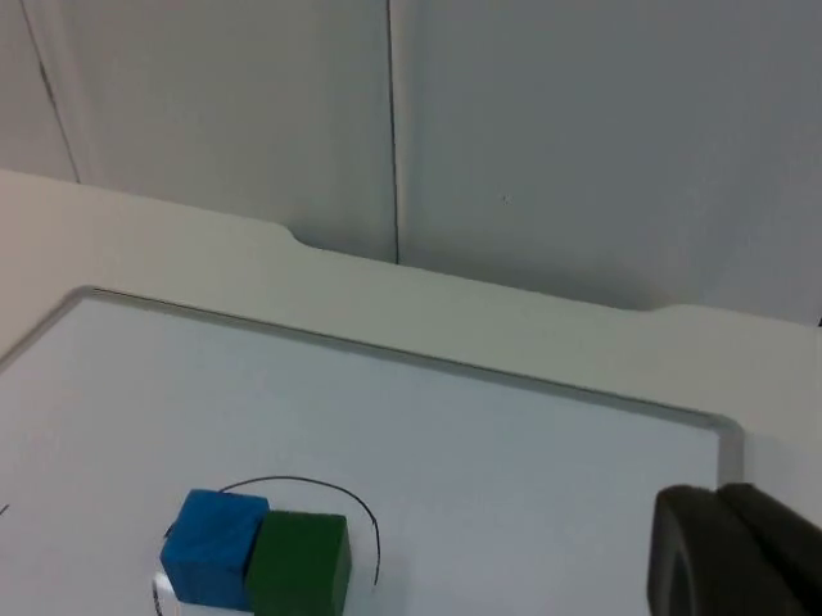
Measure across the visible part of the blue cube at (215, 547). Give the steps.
Real size ≈ 5.0 cm
Opposite edges: (167, 539), (249, 554)
Size in the image = √((249 - 167)² + (554 - 539)²) = 83 px
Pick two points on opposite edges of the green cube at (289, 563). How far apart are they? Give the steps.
Real size ≈ 5.9 cm
Opposite edges: (249, 563), (349, 563)
Size in the image = 349 - 249 = 100 px
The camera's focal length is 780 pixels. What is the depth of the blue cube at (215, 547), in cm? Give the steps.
Distance from the camera = focal length · real size / size in the image = 780 · 5.0 / 83 = 47.0 cm
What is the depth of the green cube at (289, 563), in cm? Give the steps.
Distance from the camera = focal length · real size / size in the image = 780 · 5.9 / 100 = 46.0 cm
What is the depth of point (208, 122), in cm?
76.9
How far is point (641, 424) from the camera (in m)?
0.575
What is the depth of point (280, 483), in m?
0.545
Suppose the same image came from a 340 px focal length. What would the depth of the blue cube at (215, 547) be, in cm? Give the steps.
Distance from the camera = focal length · real size / size in the image = 340 · 5.0 / 83 = 20.5 cm
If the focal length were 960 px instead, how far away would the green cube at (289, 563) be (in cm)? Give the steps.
Distance from the camera = focal length · real size / size in the image = 960 · 5.9 / 100 = 56.6 cm
